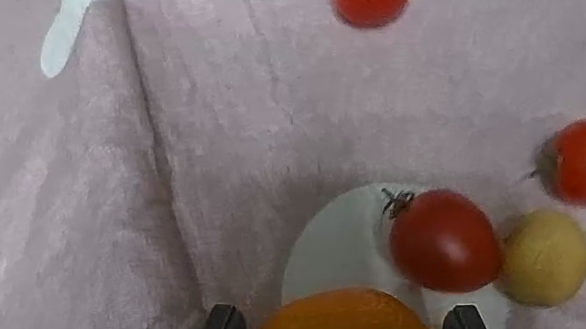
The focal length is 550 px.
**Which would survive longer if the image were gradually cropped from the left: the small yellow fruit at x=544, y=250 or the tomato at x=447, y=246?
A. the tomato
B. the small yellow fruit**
B.

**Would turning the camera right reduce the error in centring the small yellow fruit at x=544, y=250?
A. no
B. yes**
B.

